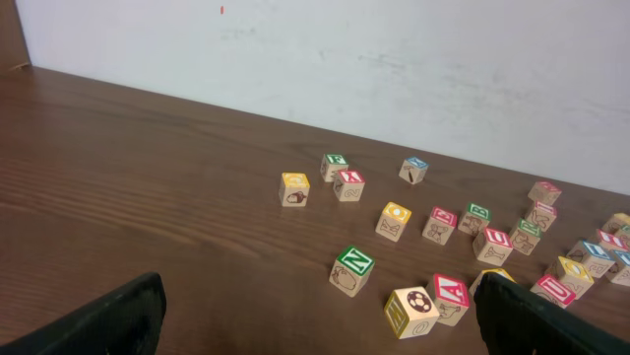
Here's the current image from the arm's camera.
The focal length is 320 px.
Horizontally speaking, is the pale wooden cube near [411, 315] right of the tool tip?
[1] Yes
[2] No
1
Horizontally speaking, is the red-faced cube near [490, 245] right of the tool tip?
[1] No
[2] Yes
2
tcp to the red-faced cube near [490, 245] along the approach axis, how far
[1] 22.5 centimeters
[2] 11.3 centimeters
1
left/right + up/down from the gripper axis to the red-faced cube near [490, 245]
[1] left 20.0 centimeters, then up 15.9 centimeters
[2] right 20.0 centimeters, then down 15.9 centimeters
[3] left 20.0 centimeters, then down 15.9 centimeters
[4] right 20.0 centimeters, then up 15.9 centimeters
2
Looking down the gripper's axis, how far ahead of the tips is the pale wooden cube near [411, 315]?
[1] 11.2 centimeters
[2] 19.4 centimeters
1
